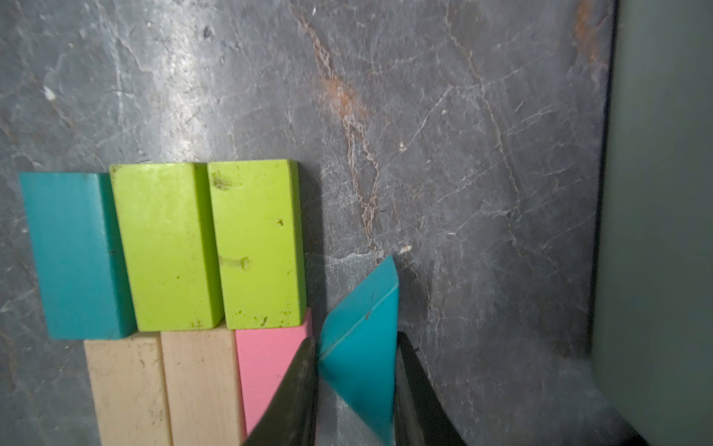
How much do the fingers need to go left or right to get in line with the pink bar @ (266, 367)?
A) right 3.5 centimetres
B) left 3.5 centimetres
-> B) left 3.5 centimetres
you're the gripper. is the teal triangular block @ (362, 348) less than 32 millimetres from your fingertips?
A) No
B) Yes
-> B) Yes
